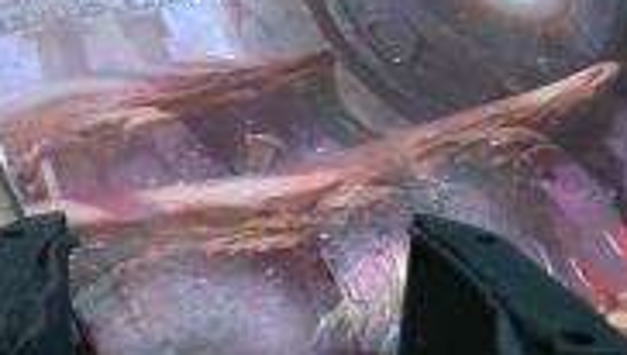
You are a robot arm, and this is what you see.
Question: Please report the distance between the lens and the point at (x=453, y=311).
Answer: The point at (x=453, y=311) sits about 3.4 inches away.

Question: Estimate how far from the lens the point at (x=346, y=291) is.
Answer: Maybe 4.6 inches.

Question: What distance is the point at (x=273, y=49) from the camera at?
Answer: Estimated at 6.0 inches.

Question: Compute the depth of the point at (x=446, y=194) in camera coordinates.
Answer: It's about 5.1 inches away.

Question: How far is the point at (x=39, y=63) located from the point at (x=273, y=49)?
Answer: It comes to 1.8 inches.

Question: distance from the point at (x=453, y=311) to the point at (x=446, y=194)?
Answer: I'd say 1.7 inches.

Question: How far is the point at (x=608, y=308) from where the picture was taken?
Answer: I'd estimate 5.1 inches.

